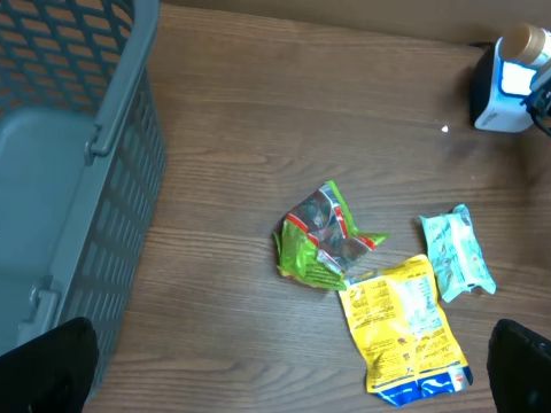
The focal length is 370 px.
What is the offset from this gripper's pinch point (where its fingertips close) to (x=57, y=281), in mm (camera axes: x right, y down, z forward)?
(-132, 11, 131)

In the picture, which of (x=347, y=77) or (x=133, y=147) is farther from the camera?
(x=347, y=77)

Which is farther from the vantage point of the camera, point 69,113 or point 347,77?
point 347,77

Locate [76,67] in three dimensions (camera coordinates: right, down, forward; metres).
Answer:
(-0.219, -0.154, 0.416)

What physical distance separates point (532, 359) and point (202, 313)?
45.2cm

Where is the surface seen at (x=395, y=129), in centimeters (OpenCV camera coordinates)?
(18.9, -12.2, 58.0)

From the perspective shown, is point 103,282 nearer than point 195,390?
Yes

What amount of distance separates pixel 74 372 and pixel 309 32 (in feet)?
2.093

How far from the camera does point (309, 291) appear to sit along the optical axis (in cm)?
50.1

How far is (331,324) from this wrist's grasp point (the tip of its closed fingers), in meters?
0.420

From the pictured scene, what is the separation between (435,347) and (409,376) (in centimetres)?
5.3

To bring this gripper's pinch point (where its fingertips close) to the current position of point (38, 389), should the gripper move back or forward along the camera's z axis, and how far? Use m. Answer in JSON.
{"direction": "back", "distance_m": 0.019}

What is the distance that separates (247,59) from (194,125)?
144mm

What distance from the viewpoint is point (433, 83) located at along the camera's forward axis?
60.9 cm

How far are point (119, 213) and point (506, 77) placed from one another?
55.7cm

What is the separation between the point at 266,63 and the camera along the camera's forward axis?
1.969 feet

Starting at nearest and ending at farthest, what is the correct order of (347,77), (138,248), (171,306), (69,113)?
(138,248) < (171,306) < (69,113) < (347,77)

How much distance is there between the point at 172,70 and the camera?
587mm

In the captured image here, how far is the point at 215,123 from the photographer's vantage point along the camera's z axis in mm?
565

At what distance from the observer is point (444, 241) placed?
50.1 centimetres

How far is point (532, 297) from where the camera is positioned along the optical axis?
51.5 cm

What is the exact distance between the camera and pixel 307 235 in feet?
1.534

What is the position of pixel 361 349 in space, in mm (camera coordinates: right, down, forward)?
(111, 185, 477)

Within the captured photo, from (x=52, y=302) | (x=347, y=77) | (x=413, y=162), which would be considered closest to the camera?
(x=52, y=302)

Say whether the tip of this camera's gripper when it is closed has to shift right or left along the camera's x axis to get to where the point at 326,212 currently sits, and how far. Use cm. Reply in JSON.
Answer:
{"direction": "right", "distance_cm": 6.7}

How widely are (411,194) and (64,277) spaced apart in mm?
465

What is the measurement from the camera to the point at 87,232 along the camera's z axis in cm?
24.1
